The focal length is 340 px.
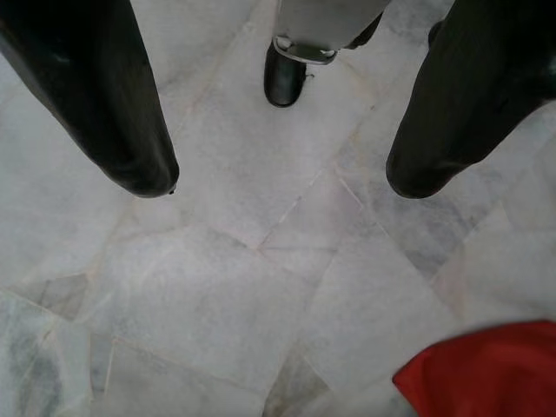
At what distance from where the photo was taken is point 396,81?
62.3 cm

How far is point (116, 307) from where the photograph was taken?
0.66 meters

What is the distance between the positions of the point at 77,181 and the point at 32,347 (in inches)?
13.36

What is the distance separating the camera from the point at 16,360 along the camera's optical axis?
0.66 m

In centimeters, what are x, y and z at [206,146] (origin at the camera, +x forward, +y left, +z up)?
(62.0, 13.3, 11.1)

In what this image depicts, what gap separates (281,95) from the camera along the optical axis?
589mm

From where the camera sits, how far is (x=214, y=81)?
0.60 meters

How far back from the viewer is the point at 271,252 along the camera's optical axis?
0.66m

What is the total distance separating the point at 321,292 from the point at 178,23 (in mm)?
557

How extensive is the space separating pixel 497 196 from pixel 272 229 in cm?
45.3

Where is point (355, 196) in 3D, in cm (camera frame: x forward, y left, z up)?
(65.4, -14.5, 2.1)

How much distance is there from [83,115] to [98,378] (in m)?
0.78

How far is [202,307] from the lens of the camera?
26.28 inches

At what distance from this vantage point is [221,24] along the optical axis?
58.7cm

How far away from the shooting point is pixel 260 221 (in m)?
0.65

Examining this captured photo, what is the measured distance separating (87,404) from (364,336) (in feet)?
1.88

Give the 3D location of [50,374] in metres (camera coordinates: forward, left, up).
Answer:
(0.667, 0.448, -0.326)

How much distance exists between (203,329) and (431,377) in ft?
1.51
